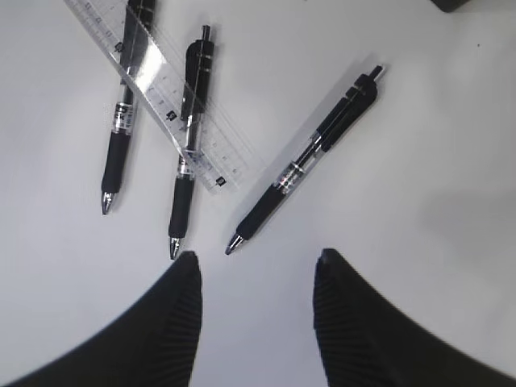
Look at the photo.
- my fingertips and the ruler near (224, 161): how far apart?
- 12.7 cm
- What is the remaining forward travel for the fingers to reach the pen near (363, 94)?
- 12.9 cm
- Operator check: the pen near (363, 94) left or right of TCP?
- right
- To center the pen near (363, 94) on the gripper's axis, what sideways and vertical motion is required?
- right 6.5 cm / up 2.2 cm
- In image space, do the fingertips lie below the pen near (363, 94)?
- yes
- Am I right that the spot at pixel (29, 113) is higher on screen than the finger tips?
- yes
